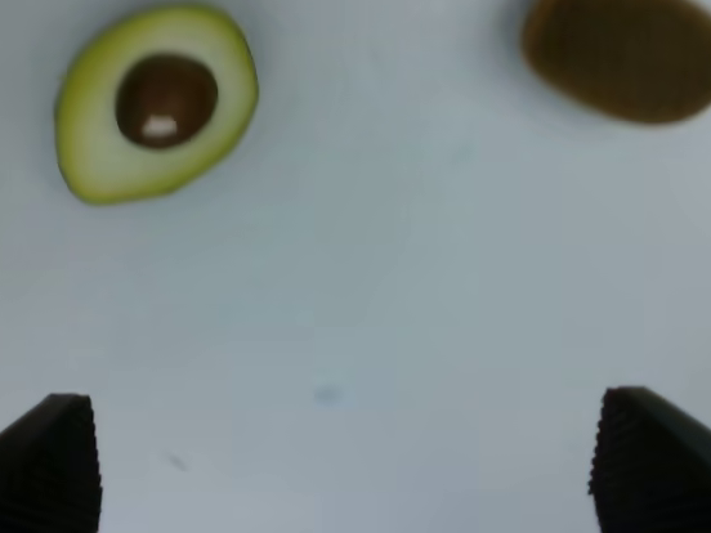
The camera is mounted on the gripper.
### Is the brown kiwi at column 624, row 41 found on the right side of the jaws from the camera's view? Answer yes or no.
Yes.

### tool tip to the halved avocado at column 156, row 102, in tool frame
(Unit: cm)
Left: 6.0 centimetres / up: 0.9 centimetres / forward: 16.8 centimetres.

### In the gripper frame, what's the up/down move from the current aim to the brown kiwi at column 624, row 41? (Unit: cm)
Up: 2.4 centimetres.

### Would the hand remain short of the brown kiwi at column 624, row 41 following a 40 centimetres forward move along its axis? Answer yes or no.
No.

